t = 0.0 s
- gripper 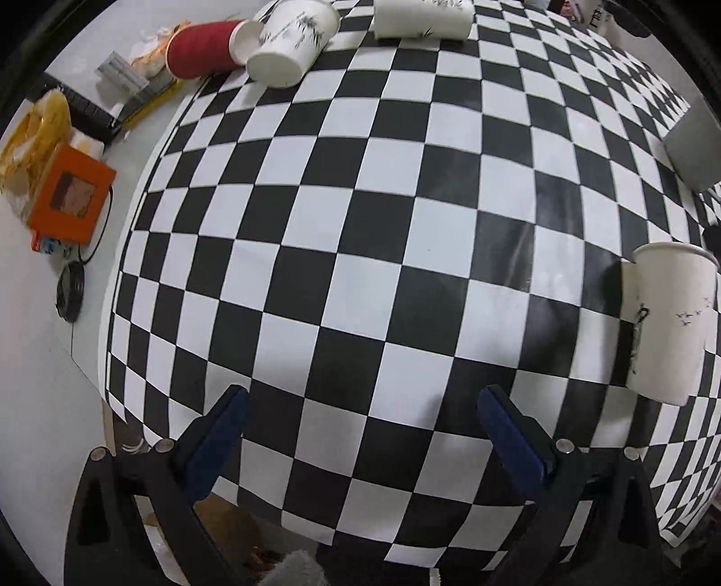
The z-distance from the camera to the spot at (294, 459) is 149mm.
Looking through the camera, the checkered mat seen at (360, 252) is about 155mm away.
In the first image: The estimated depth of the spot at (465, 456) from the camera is 132mm.
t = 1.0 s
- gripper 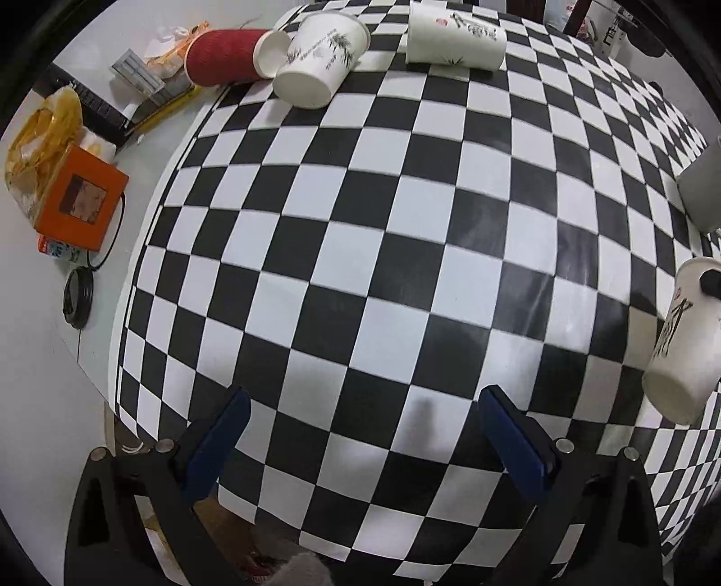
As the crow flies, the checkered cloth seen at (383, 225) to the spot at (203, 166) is 189mm.
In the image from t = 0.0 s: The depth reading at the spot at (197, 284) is 175mm.
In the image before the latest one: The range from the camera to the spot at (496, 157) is 146mm.
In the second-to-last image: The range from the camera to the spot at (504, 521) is 120mm.
